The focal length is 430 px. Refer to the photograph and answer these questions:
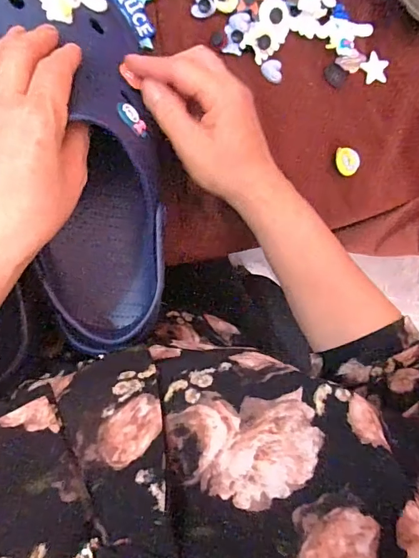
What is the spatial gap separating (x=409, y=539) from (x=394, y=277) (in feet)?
3.465

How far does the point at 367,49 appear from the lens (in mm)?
393

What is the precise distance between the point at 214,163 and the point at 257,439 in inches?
7.43

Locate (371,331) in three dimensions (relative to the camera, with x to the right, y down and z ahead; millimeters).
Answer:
(119, 39, 315)

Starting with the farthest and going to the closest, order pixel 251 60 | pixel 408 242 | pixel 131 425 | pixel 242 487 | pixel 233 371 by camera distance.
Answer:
pixel 408 242 → pixel 251 60 → pixel 233 371 → pixel 131 425 → pixel 242 487

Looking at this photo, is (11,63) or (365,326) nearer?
(11,63)

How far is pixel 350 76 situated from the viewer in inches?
15.52

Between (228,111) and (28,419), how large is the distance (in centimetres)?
22.1

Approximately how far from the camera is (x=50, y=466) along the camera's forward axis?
0.613 feet

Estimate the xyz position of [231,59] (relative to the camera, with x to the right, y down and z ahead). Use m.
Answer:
(0.019, -0.191, 0.372)

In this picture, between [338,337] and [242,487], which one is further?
[338,337]

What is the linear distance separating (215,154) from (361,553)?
240 mm

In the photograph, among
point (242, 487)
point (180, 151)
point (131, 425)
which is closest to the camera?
point (242, 487)

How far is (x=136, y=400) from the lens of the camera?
0.211 meters

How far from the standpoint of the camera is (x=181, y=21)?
36.4 centimetres

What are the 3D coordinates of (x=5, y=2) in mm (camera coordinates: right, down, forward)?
(-137, -186, 288)

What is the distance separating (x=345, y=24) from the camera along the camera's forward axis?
382 mm

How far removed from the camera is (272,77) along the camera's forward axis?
14.88 inches

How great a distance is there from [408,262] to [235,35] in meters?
0.912

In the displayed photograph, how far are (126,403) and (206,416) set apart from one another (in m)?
0.041

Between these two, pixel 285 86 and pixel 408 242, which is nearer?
pixel 285 86

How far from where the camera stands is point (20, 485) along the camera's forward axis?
0.591ft

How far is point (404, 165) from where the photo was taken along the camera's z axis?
15.78 inches
